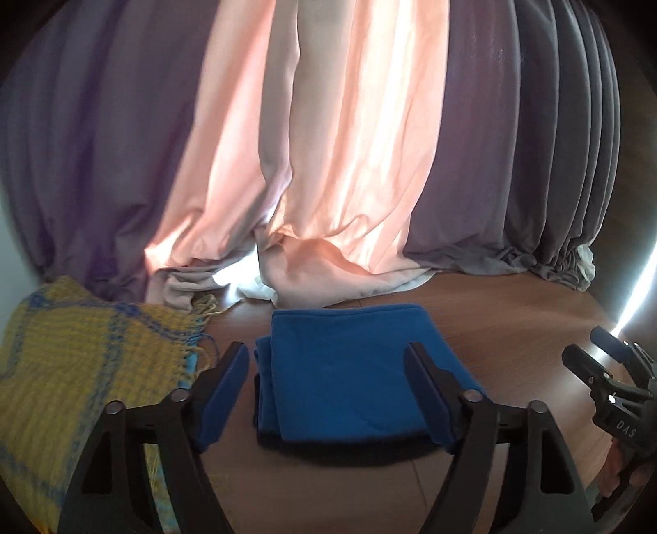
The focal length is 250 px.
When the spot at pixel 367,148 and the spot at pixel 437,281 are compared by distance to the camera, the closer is the spot at pixel 367,148.
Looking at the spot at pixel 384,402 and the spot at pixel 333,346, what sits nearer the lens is the spot at pixel 384,402.
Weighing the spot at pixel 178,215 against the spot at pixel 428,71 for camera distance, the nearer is the spot at pixel 428,71.
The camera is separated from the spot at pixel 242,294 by 50.0 cm.
